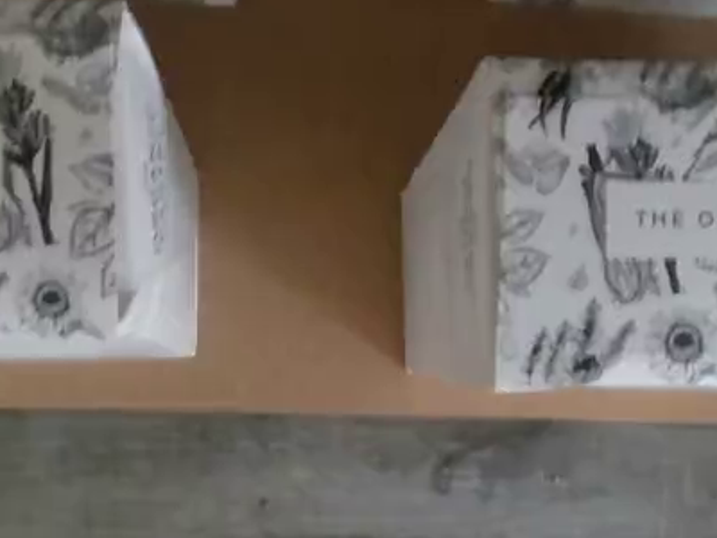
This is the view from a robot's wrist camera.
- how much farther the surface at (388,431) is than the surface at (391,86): 6.1 cm
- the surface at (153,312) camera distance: 22.9 cm
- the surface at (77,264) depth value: 19.8 cm
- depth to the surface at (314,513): 44.7 cm
